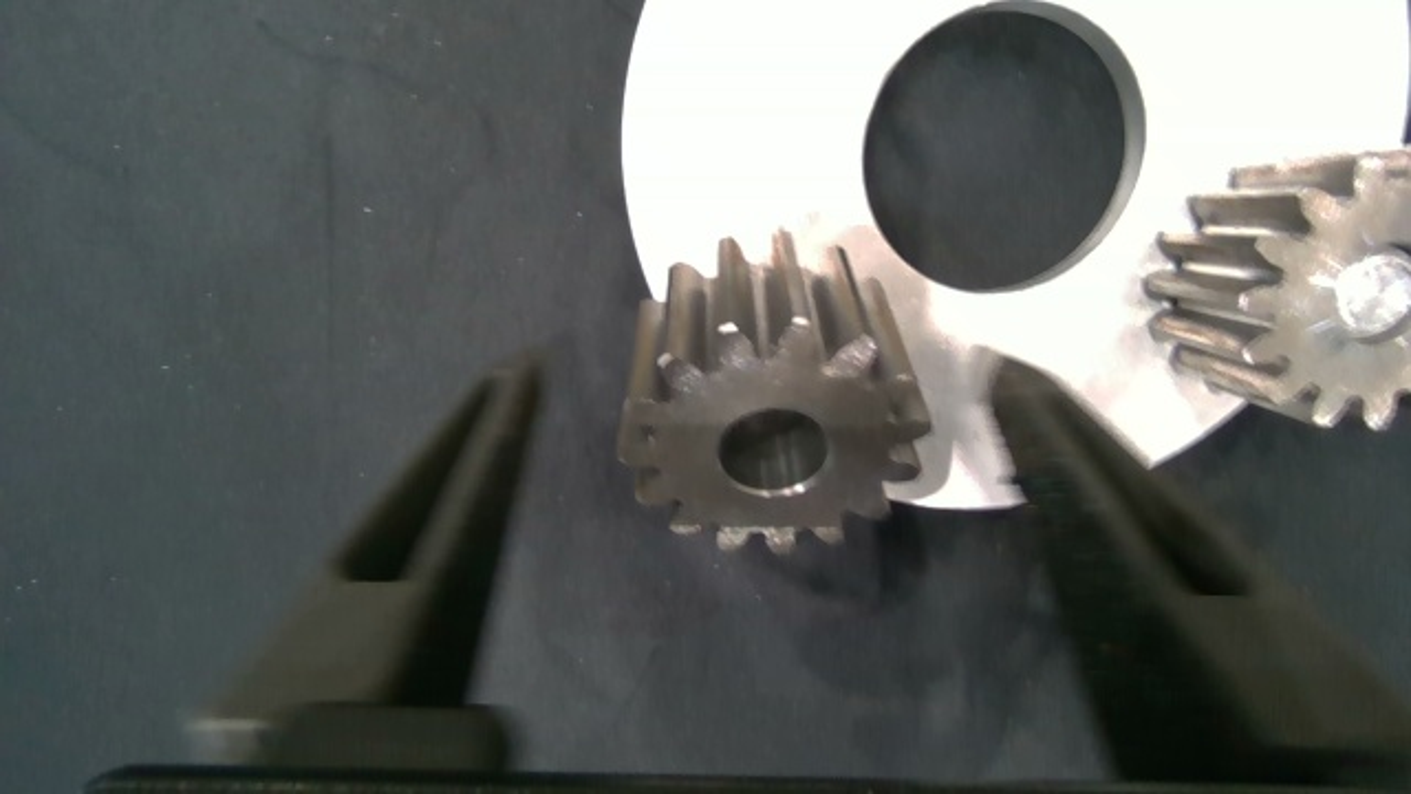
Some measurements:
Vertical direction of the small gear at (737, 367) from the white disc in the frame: down
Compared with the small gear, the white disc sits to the right in the photo.
